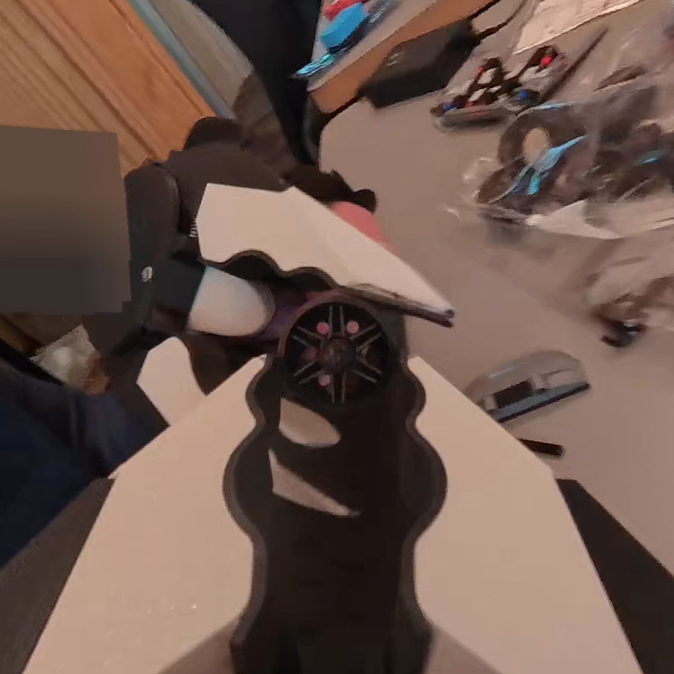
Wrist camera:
The nearer to the camera, of pixel (x=62, y=468) and pixel (x=586, y=600), is pixel (x=586, y=600).
In camera coordinates, pixel (x=152, y=551) has a depth of 0.076 metres.
Pixel (x=298, y=46) sits deeper in the scene than pixel (x=419, y=125), by 0.733 metres.
Pixel (x=90, y=89) has a depth from the camera of 0.618 metres.
The real-world distance between pixel (x=62, y=468) and pixel (x=90, y=89) is approximately 0.420 metres.
